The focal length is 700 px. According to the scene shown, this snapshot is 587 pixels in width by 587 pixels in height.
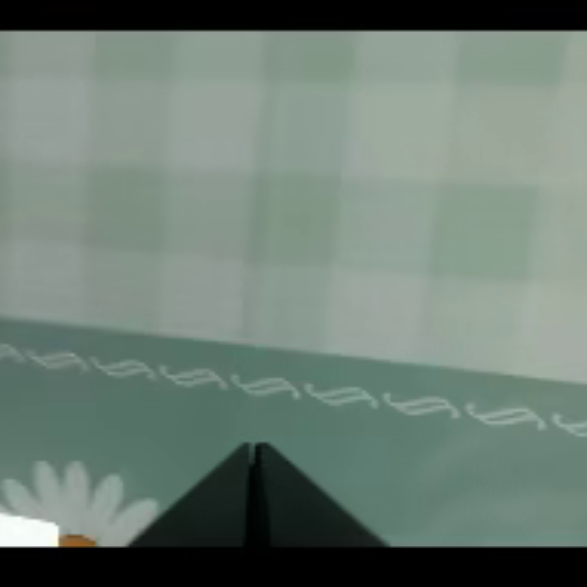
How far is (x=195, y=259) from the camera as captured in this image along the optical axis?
34.1 cm

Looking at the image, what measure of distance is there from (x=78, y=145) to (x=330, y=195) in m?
0.128

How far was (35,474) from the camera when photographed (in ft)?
1.222

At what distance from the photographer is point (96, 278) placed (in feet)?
1.157

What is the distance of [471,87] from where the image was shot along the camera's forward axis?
305 millimetres

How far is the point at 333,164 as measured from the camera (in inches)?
12.68

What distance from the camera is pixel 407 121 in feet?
1.027

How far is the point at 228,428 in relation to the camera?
35.0cm

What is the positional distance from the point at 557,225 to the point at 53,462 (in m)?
0.276

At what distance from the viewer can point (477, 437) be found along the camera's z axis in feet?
1.071

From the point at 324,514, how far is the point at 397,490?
0.205 metres

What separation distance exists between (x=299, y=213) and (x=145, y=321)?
0.311 ft

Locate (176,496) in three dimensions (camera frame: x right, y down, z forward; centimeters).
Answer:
(-6.1, 10.6, 36.2)

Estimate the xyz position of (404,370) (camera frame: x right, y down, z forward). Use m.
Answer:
(0.051, 0.036, 0.328)

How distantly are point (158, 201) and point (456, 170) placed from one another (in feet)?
0.456

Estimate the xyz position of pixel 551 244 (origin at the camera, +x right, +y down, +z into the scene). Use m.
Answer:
(0.108, -0.021, 0.307)

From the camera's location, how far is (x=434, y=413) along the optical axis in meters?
0.328

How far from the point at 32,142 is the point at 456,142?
0.205 m
